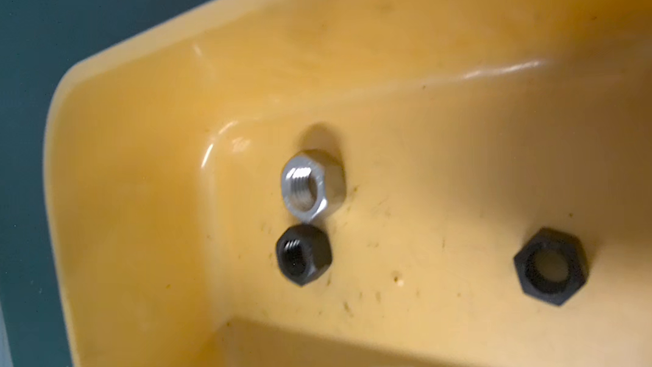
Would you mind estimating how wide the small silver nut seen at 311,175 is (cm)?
2.6 cm

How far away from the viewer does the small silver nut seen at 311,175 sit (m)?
0.156 m

